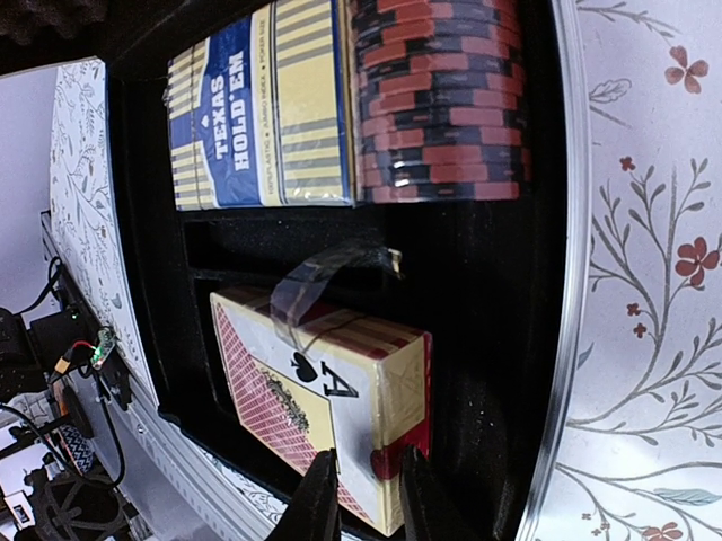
Q: Are the gripper and the red card box near (327, 406) aligned to within 30 mm? True or false?
A: true
Q: In the approach direction, what's the distance between the fingertips and the gold-and-blue card box near (266, 108)?
A: Along the tool axis, the gold-and-blue card box near (266, 108) sits beyond the tool tip by 54 mm.
Q: How far do I shift left or right to line up with the gold-and-blue card box near (266, 108)?
A: Measured sideways from the fingers, the position of the gold-and-blue card box near (266, 108) is 30 mm to the left.
Q: Compute the up-down displacement of the gold-and-blue card box near (266, 108) from the gripper's pointing axis in the end effector's frame.
A: In the gripper's frame, the gold-and-blue card box near (266, 108) sits relative to its pointing line, up or down, at 85 mm up.
